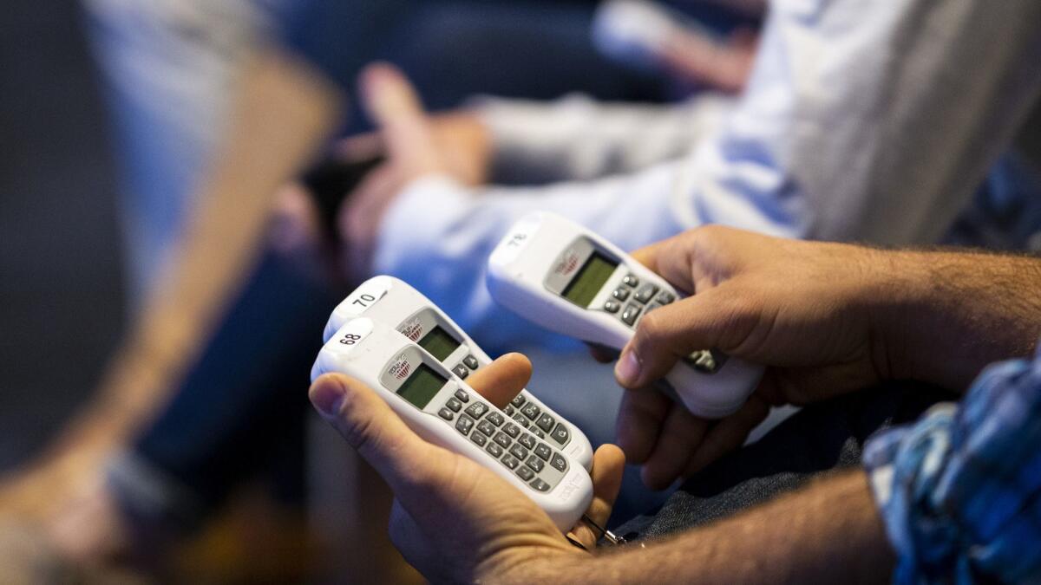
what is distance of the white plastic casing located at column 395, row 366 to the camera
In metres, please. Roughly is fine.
0.69 m
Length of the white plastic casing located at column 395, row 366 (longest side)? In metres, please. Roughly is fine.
0.13 m
